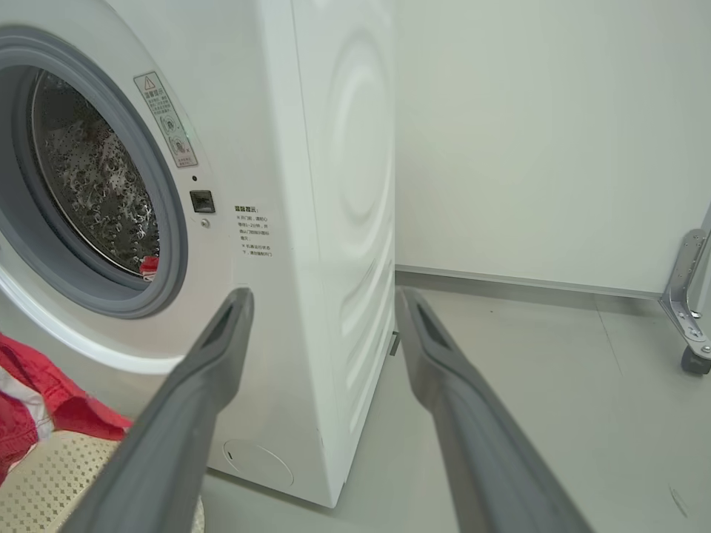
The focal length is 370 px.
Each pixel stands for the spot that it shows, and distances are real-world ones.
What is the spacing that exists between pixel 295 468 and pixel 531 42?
2.592 feet

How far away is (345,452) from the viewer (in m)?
0.512

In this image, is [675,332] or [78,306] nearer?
[78,306]

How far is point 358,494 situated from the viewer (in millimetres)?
520

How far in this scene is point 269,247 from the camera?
29.9 centimetres

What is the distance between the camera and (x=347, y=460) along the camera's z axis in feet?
1.712

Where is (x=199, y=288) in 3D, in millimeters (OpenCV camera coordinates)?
(-165, 22, 365)

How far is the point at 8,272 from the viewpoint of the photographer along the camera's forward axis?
1.491 feet

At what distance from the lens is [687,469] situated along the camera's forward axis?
0.560 metres

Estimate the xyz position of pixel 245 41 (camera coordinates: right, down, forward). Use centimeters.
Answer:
(-7.1, -14.3, 23.2)

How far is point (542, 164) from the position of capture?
0.779m

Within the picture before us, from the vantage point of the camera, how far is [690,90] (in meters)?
0.658

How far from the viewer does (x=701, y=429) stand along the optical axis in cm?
62.2

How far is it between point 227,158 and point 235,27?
8.2cm

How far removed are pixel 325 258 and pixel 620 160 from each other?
25.98 inches

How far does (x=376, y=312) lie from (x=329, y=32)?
17.46 inches

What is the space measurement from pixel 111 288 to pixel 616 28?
0.876 meters

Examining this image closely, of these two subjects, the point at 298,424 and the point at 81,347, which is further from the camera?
the point at 81,347

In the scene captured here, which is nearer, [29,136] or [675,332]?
[29,136]

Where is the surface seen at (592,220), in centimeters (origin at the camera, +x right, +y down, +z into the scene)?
(47.3, -9.2, 80.3)

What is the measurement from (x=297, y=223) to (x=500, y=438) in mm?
248

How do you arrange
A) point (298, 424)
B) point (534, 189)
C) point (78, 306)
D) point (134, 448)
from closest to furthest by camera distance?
1. point (134, 448)
2. point (298, 424)
3. point (78, 306)
4. point (534, 189)

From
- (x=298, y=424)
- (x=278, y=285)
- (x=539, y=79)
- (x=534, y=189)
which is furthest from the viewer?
(x=534, y=189)
